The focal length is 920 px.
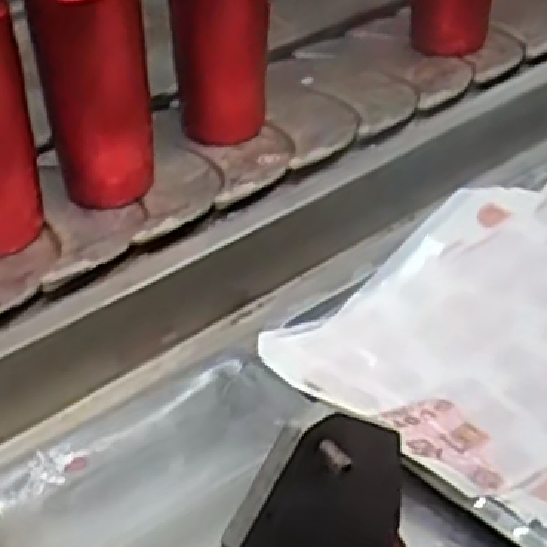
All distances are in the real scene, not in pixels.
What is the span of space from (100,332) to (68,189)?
0.156 metres

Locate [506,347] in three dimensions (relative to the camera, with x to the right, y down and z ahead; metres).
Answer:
(0.145, 0.046, 0.597)

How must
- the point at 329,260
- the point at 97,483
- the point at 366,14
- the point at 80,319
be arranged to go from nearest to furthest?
the point at 97,483, the point at 80,319, the point at 329,260, the point at 366,14

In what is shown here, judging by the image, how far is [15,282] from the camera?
0.621 meters

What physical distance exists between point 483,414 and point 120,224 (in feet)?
0.962

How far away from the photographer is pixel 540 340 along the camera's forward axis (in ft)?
1.985

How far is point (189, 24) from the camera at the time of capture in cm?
72.2

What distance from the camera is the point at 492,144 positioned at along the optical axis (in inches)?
32.06

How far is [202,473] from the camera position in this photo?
1.559ft

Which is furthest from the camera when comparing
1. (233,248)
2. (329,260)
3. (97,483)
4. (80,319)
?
(329,260)

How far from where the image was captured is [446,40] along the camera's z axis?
893 mm

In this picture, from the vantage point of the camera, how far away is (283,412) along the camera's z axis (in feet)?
1.650

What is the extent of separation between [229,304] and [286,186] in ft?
0.328

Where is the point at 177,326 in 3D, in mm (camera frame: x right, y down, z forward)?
(-67, 37, 642)

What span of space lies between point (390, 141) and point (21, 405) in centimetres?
35.5

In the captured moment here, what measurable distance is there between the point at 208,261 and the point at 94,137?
0.135m

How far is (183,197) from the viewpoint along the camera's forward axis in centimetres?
70.1

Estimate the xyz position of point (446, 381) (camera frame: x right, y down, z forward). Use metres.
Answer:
(0.103, 0.064, 0.568)

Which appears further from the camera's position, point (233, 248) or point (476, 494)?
point (233, 248)

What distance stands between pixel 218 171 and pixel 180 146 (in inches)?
1.73

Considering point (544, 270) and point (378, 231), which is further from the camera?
point (378, 231)

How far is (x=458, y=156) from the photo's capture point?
0.782 metres

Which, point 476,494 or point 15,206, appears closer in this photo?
point 476,494
